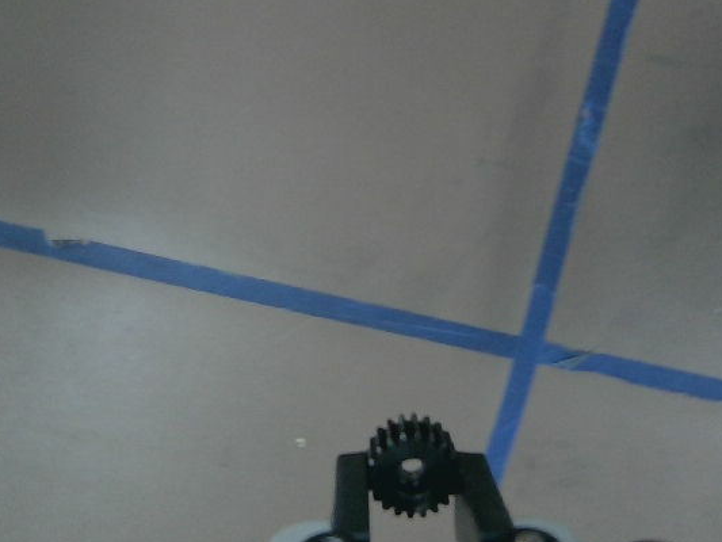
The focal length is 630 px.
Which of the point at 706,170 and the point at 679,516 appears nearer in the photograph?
the point at 706,170

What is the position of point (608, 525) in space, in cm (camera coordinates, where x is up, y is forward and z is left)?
(-11.0, 27.2, -10.7)

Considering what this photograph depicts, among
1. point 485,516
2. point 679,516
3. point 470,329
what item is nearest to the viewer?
point 485,516

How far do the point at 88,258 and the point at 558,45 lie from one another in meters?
0.193

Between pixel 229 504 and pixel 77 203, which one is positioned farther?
pixel 229 504

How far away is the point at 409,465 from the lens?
0.147m

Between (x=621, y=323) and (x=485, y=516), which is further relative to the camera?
(x=621, y=323)

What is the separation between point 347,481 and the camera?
139 mm

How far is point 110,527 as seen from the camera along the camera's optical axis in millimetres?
263

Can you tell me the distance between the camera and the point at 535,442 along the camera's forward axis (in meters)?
0.263

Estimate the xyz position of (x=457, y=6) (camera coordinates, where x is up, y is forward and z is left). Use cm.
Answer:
(9.6, 22.6, -3.5)

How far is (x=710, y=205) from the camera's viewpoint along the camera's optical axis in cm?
24.5

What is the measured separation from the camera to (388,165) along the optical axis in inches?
9.33

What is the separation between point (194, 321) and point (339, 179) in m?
0.079

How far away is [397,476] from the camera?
145mm

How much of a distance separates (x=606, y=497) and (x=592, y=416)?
38 millimetres

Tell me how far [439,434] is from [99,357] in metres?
0.156

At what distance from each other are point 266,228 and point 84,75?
8.4 centimetres

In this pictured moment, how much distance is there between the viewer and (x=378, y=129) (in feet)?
0.768

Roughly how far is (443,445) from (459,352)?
4.26 inches

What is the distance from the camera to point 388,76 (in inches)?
9.07

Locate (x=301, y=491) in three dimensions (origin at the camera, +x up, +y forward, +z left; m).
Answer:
(-0.092, 0.263, 0.025)

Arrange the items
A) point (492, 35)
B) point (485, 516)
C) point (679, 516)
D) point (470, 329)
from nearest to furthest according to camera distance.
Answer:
1. point (485, 516)
2. point (492, 35)
3. point (470, 329)
4. point (679, 516)
